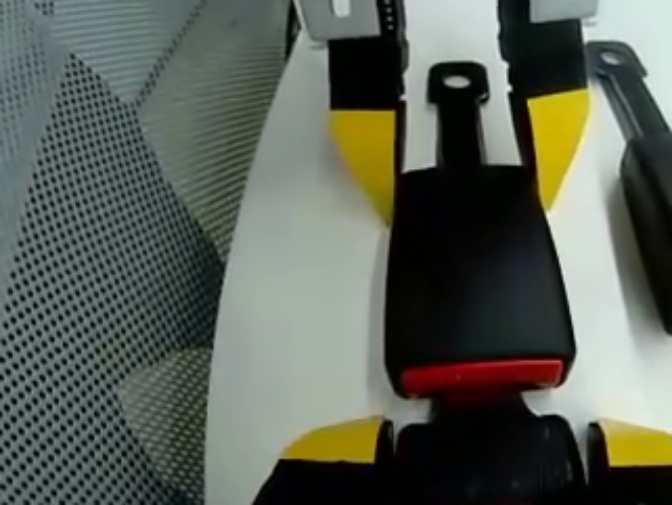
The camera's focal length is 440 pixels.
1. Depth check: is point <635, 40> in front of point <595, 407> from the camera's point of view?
No.
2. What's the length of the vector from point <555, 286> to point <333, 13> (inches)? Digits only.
4.1
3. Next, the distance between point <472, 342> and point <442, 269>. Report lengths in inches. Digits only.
1.0
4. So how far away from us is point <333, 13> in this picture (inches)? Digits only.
4.7
